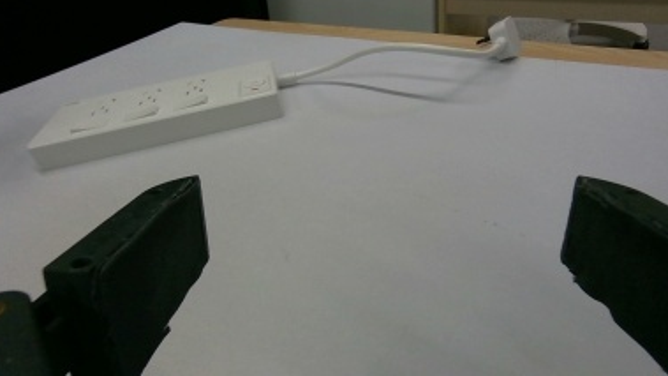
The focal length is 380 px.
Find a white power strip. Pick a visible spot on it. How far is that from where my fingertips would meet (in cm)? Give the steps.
Where the fingertips would meet: at (378, 186), depth ≈ 11.2 cm
White power strip: at (129, 120), depth ≈ 32.8 cm
Forward = object depth - fingertip depth = 32.8 - 11.2 = 21.6 cm
Right of the fingertips ≈ -19.7 cm
Down from the fingertips ≈ -4.3 cm
Total distance = √(forward² + right² + down²) = √(21.6² + (-19.7)² + (-4.3)²) = 29.5 cm
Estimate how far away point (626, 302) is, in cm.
7.4
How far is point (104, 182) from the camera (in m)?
0.299
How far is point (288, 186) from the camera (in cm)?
26.5
